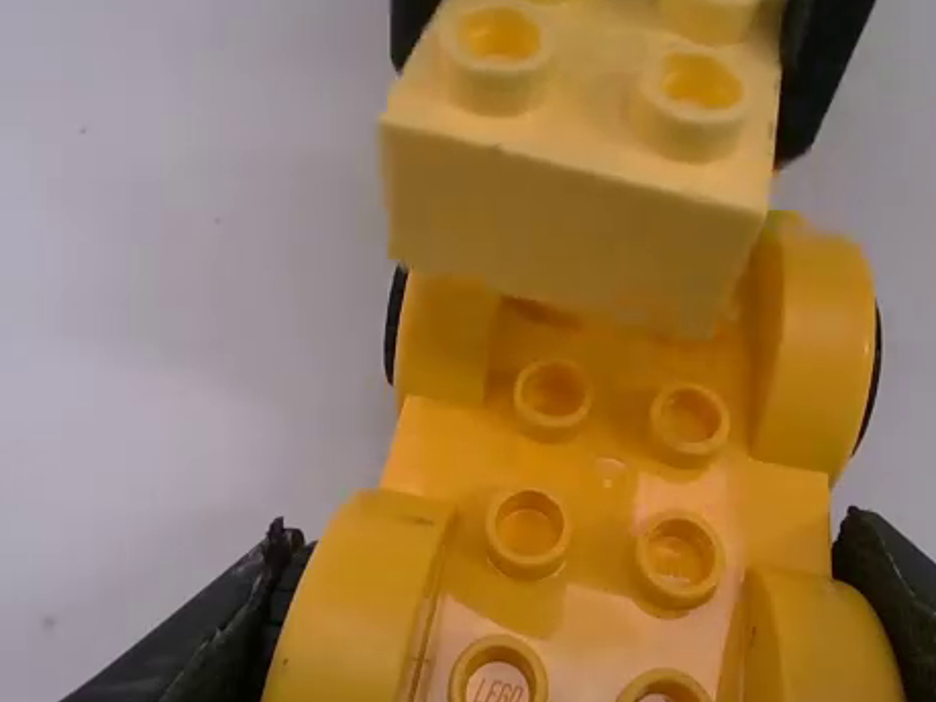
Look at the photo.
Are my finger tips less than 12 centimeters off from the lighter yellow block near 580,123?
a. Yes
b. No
a.
